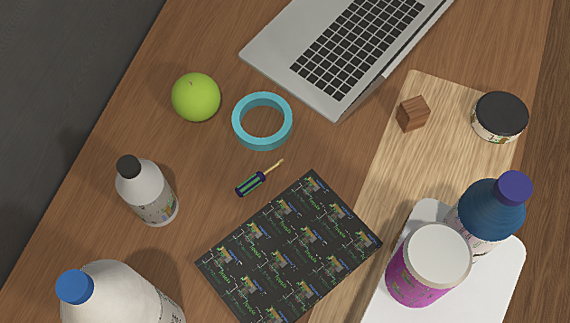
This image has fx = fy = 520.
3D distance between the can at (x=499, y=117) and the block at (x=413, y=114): 5.7 inches
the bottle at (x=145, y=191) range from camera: 27.7 inches
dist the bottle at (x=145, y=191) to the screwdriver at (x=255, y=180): 7.3 inches
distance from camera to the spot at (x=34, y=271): 31.1 inches
